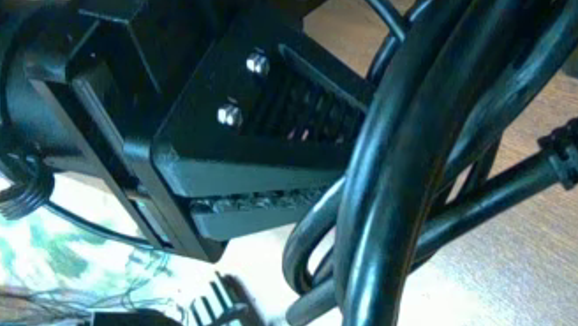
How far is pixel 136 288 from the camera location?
2773mm

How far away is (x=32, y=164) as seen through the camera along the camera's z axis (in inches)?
7.76

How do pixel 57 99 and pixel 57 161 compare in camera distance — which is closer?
pixel 57 99

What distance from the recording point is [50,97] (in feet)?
0.510

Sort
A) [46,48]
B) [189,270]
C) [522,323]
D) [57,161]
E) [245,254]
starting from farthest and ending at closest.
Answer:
[189,270]
[245,254]
[522,323]
[57,161]
[46,48]

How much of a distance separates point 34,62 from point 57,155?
5.3 centimetres

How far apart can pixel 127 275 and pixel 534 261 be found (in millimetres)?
2600

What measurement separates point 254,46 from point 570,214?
24.5 centimetres

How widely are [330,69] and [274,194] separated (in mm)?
43

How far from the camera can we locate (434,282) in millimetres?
399

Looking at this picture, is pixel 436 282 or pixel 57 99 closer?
pixel 57 99

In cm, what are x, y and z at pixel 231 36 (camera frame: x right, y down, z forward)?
(-1.7, -3.9, 18.2)

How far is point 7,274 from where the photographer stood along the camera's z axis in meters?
2.588

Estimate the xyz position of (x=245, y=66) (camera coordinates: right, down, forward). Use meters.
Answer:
(-0.012, -0.029, 0.178)

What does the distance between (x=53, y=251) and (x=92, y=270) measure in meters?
0.185

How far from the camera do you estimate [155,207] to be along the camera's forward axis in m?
0.185

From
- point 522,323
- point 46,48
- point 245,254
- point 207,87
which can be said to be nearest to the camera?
point 46,48

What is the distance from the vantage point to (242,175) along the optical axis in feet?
0.537

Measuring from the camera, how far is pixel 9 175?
199 millimetres

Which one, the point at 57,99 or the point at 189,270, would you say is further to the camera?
the point at 189,270

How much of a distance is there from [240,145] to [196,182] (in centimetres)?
1.7

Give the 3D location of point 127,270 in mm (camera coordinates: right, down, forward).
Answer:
(-732, 499, 2733)

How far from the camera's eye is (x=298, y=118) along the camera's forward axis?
18.1cm
